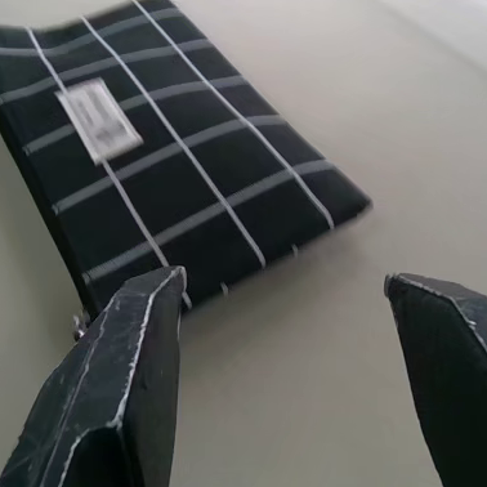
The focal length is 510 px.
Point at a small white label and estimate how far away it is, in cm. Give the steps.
Pixel: (106, 132)
Opposite edges: (76, 130), (119, 107)
Size in the image = √((119 − 76)² + (130 − 107)²) = 49 px
Actual size ≈ 2.2 cm
Depth = focal length × actual size / size in the image = 510 × 2.2 / 49 = 22.9 cm
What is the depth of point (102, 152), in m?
0.221
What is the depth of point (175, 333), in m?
0.084
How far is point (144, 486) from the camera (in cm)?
6.2
